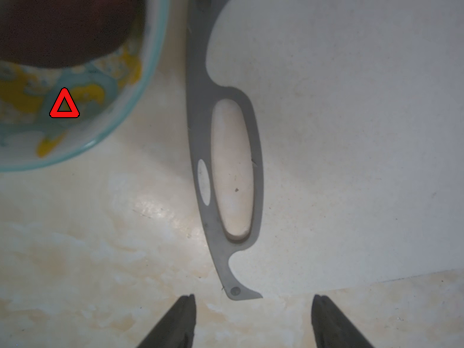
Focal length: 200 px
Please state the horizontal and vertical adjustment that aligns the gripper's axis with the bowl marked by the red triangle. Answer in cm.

left 8.9; up 7.7

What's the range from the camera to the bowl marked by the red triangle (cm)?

9.7

